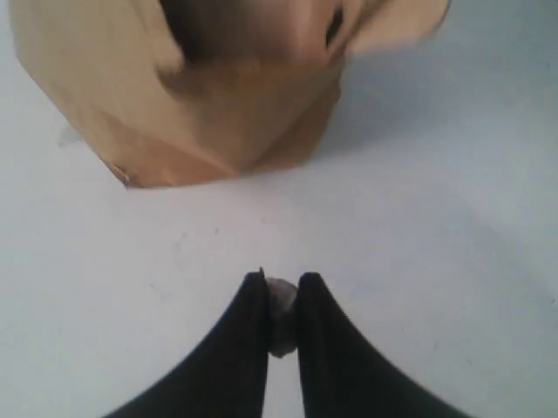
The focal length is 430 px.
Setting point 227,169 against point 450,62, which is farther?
point 450,62

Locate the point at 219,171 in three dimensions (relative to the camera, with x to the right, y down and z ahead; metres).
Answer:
(-0.044, -0.013, 0.320)

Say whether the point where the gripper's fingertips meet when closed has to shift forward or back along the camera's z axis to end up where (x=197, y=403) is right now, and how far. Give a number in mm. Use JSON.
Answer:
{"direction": "back", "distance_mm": 58}

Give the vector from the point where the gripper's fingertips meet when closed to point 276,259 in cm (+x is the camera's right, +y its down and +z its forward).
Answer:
(-0.3, 1.9, 19.2)

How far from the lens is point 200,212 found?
1.053 feet

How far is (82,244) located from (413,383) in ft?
0.907

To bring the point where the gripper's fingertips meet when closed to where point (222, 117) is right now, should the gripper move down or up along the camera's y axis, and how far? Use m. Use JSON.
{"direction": "up", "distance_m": 0.056}

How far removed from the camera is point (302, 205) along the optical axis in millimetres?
337

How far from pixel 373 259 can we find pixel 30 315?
0.767 ft

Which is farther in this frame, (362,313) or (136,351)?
(362,313)

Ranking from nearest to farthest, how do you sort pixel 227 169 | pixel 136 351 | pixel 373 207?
pixel 227 169
pixel 136 351
pixel 373 207

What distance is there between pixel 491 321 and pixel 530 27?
1.196 feet

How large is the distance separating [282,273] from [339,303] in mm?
46

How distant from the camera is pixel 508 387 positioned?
29.3 cm

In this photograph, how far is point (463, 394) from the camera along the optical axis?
286mm

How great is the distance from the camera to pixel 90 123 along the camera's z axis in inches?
11.82

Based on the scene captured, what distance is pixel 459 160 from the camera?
1.265ft

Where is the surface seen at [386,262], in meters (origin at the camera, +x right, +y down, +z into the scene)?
(0.082, 0.055, 0.325)

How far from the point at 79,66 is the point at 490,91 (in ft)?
1.264

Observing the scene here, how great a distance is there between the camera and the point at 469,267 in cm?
33.4

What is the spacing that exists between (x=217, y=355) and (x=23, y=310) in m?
0.248

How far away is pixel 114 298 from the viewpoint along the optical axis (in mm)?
283

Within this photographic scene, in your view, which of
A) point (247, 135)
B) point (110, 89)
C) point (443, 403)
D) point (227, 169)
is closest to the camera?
point (443, 403)

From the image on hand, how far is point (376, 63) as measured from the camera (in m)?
0.430

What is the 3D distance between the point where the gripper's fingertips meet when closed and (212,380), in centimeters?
5.2

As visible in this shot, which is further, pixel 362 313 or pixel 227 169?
pixel 362 313

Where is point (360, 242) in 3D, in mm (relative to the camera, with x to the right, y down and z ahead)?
(63, 41, 330)
